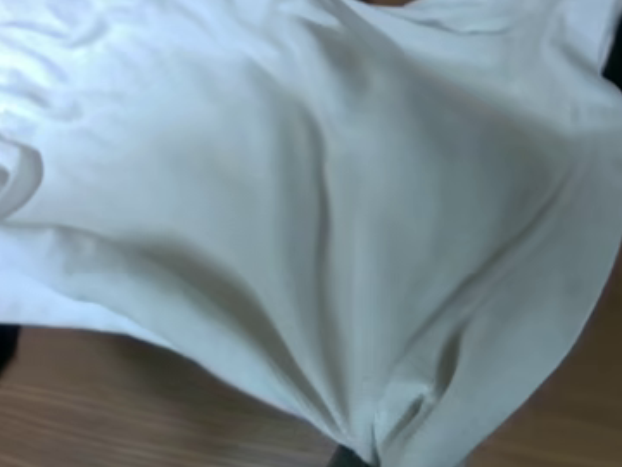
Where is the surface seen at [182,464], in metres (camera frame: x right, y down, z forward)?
(-0.111, 0.203, 0.509)

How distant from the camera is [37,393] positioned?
1.910 ft

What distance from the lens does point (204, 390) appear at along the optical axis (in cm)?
50.1

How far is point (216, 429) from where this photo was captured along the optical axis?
0.495m

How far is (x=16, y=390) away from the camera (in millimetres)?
594

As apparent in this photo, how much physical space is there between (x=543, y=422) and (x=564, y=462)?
3.1 centimetres

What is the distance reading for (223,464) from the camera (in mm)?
491

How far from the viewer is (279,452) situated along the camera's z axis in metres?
0.469

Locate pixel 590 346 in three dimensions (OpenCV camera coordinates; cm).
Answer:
(19.6, 7.9, 36.7)

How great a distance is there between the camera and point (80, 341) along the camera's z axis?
0.561m

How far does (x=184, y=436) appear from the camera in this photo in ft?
1.671

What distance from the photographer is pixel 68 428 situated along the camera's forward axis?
1.855 ft

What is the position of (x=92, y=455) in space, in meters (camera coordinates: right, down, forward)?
(-0.201, 0.208, 0.552)
